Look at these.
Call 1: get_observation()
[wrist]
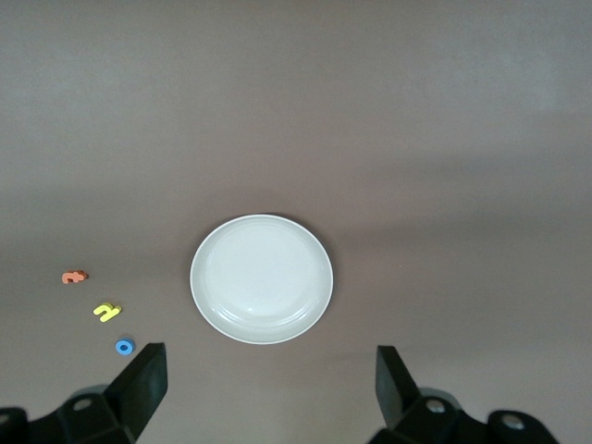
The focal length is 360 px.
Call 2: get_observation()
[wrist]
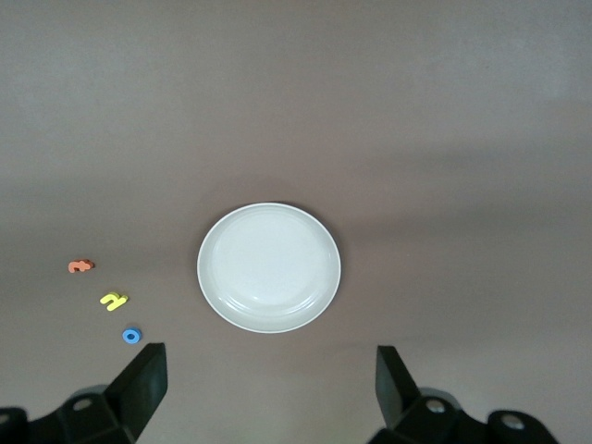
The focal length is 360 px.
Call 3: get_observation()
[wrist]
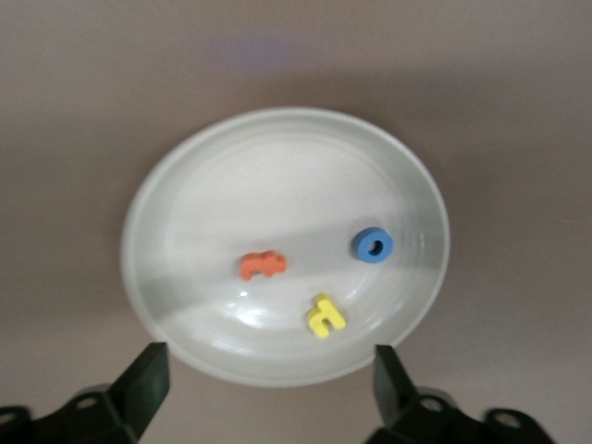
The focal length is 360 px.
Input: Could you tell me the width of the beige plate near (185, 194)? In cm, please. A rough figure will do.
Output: 20
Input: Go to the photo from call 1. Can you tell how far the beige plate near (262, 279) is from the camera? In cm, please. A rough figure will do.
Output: 52
